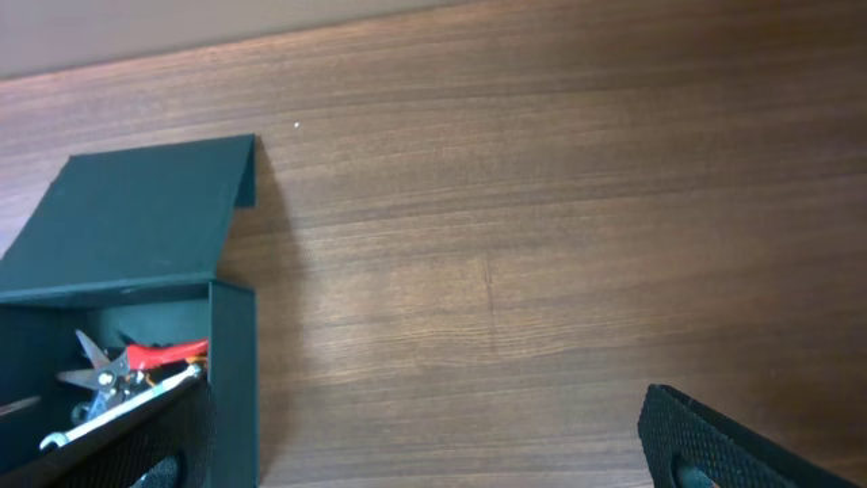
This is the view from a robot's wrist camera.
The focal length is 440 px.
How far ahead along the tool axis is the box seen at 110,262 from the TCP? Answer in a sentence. The fingertips would draw even with the box seen at 110,262 after a forward move of 253 millimetres.
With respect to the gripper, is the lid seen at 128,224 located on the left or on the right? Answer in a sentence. With the gripper as reference, the lid seen at 128,224 sits to the left.
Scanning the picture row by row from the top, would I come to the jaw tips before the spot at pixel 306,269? Nope.
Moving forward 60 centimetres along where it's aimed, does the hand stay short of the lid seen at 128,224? nope
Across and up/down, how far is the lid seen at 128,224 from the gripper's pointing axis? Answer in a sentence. The alignment correction needed for the lid seen at 128,224 in the tool frame is 273 millimetres to the left and 77 millimetres down.
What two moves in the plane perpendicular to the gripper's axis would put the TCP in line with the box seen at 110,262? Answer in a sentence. In the gripper's frame, pointing the fingers straight at the box seen at 110,262 calls for a shift of 270 millimetres to the left and 96 millimetres down.
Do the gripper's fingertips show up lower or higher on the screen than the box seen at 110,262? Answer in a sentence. The gripper's fingertips are lower in the picture.
